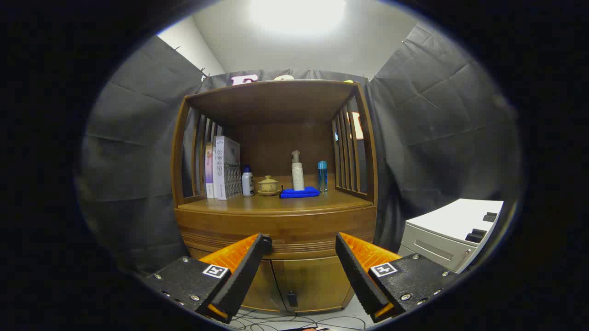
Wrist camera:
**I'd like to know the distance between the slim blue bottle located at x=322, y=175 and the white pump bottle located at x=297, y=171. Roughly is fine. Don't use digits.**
one hundred millimetres

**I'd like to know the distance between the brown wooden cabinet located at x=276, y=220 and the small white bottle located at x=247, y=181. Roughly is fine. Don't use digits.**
two hundred seventy-one millimetres

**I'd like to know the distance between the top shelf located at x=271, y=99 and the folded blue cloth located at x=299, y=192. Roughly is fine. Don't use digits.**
three hundred seventy-six millimetres

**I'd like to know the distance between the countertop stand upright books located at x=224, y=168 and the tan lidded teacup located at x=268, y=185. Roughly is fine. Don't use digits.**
one hundred seventy-five millimetres

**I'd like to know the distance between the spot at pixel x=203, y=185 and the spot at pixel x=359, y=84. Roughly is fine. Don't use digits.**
six hundred fifty millimetres

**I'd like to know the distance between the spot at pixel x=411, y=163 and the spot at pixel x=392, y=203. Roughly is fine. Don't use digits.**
three hundred eighty-nine millimetres

